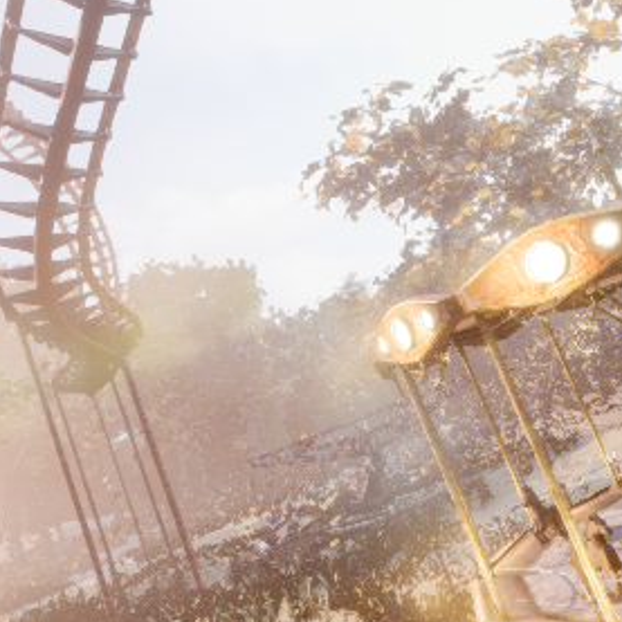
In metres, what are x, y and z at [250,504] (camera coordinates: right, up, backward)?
(-4.46, -14.25, -53.22)

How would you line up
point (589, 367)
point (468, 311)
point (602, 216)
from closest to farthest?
point (602, 216), point (468, 311), point (589, 367)

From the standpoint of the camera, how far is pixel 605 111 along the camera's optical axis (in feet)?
187

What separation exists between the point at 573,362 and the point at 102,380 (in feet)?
124

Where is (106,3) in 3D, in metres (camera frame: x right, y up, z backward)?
(-3.42, 5.16, -12.05)

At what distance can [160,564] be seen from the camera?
114 ft

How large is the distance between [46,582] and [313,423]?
29.2 metres

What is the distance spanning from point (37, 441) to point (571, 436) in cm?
6051

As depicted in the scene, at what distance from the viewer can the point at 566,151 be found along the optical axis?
5370cm

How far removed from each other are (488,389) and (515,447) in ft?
115

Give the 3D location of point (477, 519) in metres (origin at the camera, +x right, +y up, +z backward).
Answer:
(5.12, -6.42, -22.09)

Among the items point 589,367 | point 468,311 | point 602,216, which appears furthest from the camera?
point 589,367

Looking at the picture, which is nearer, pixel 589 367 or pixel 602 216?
pixel 602 216

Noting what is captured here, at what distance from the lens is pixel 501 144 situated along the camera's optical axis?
178 feet

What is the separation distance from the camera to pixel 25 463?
250 feet

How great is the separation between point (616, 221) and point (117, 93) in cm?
1090

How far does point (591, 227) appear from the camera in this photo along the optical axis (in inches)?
245

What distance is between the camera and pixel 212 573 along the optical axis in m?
31.2

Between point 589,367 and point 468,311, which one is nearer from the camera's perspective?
point 468,311

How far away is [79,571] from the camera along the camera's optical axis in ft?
187

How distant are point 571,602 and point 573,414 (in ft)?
114

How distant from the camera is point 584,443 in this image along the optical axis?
2775 cm
